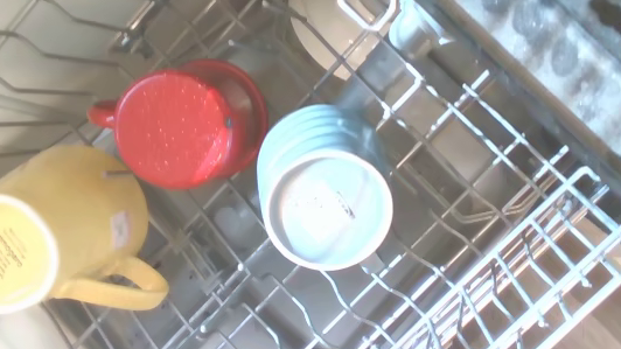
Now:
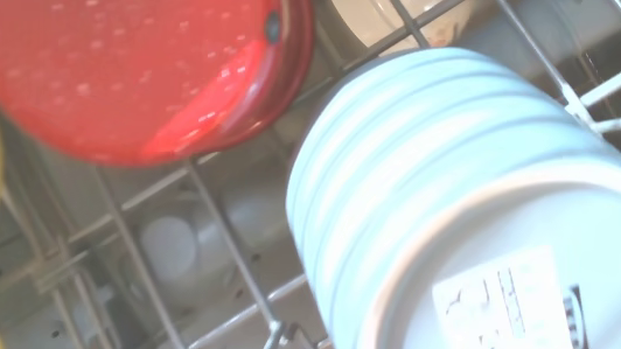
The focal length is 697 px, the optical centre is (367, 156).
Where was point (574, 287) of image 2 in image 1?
[338, 192]
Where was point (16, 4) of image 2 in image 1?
[135, 138]
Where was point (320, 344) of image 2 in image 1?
hidden
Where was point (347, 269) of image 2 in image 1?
[259, 204]
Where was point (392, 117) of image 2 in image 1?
[271, 147]
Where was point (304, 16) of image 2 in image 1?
[259, 100]
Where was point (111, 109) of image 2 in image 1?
[177, 168]
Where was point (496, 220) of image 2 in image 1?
[296, 177]
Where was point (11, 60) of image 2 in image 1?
[138, 159]
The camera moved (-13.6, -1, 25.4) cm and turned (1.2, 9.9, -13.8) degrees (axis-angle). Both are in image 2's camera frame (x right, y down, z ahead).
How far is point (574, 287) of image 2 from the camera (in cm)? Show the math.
Same point in image 1: (338, 192)
Lens distortion: small
With the camera's turn undone = (338, 192) rotated by (-1.2, -9.9, 13.8) degrees = (206, 185)
Parallax in x = 206 - 574 = -368 px
Pixels from centre = 206 - 367 = -161 px
Depth = (focal length * move right - pixels from centre * move ahead) / parallax = (697 * (-13.6) - (-161) * 25.4) / (-368) = (-9479.2 - (-4089.4)) / (-368) = -5389.8 / (-368) = 14.6 cm
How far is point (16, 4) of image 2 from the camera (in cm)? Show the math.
Same point in image 1: (135, 138)
Lens distortion: small
With the camera's turn undone = (135, 138) rotated by (-1.2, -9.9, 13.8) degrees = (4, 78)
Parallax in y = 78 - 4 = 74 px
Pixels from centre = 78 - 156 = -78 px
Depth = (focal length * move down - pixels from centre * move ahead) / parallax = (697 * (-1) - (-78) * 25.4) / 74 = (-697 - (-1981.2)) / 74 = 1284.2 / 74 = 17.4 cm
